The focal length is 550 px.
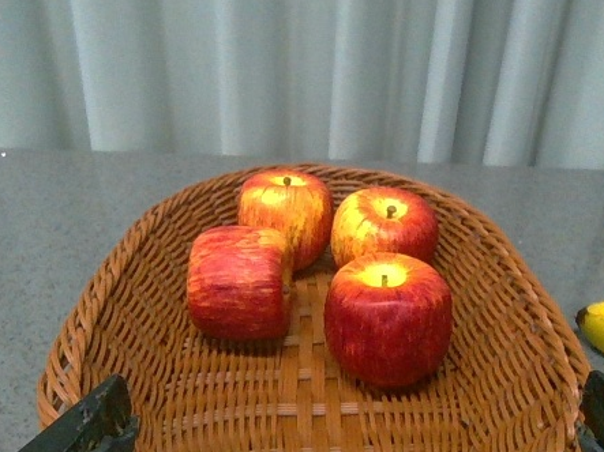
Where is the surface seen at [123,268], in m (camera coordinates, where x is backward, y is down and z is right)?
(-0.302, 0.024, -0.100)

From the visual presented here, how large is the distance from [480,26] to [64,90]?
515 mm

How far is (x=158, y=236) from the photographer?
0.360m

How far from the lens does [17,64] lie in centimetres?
66.0

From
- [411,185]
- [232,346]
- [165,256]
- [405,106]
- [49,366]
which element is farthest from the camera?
[405,106]

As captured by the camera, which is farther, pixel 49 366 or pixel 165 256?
pixel 165 256

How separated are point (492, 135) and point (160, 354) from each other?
0.515m

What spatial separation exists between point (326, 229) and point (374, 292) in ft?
0.371

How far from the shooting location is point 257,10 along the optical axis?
624 millimetres

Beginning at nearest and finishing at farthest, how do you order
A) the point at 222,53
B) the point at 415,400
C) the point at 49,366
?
1. the point at 49,366
2. the point at 415,400
3. the point at 222,53

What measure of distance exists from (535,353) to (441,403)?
0.058 meters

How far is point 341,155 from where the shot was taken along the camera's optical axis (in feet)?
2.258

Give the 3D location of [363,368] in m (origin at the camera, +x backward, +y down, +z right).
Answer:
(-0.270, 0.072, 0.031)

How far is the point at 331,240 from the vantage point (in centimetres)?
36.8

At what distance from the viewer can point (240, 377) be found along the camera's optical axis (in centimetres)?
30.1

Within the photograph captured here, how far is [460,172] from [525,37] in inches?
6.31

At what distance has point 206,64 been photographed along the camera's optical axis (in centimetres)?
65.6

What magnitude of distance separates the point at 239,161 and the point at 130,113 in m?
0.148

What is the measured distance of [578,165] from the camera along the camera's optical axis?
2.220 feet

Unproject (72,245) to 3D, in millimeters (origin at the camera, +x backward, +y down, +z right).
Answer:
(-461, 17, -196)

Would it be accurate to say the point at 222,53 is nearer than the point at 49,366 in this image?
No

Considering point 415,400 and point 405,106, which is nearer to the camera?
point 415,400

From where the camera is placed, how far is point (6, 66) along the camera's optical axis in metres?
0.655
